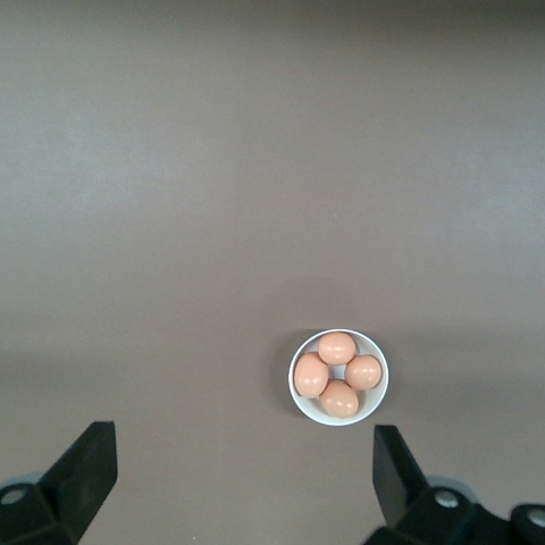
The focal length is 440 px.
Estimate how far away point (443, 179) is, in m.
0.543
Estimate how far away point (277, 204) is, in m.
0.544
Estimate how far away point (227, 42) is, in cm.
52.3
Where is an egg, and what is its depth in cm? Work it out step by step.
Location: (338, 400)
Opposite edges: (325, 390), (355, 410)
Span in the image = √((355 − 325)² + (410 − 390)²) = 36 px
Physical span ≈ 4.1 cm
Depth = focal length × physical span / span in the image = 440 × 4.1 / 36 = 50.1 cm
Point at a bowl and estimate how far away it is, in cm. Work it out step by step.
Location: (369, 400)
Opposite edges: (288, 377), (387, 377)
Span in the image = 387 − 288 = 99 px
Physical span ≈ 11.9 cm
Depth = focal length × physical span / span in the image = 440 × 11.9 / 99 = 52.9 cm
